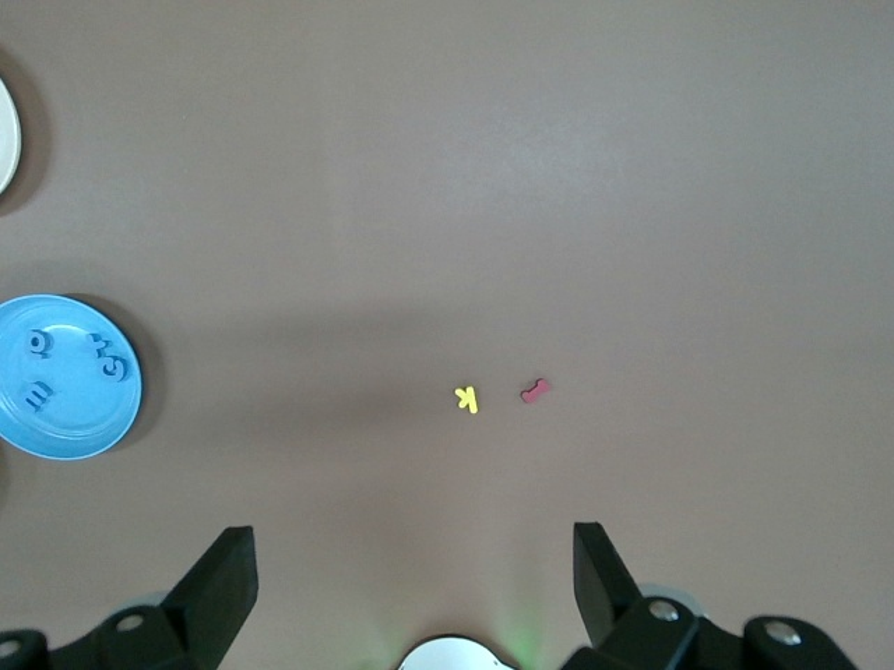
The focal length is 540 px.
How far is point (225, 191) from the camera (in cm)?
60.0
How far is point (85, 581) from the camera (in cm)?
70.1
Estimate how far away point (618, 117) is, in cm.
58.4
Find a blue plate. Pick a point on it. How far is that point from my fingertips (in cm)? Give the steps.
Where the fingertips would meet: pixel (414, 534), depth ≈ 16.4 cm
Blue plate: pixel (70, 369), depth ≈ 63.4 cm
Ahead = object depth − fingertip depth = 63.4 − 16.4 = 47.0 cm
Right of the fingertips ≈ -43.8 cm
Down from the fingertips ≈ -2.2 cm
Straight-line distance = √(ahead² + right² + down²) = √(47.0² + (-43.8)² + (-2.2)²) = 64.3 cm
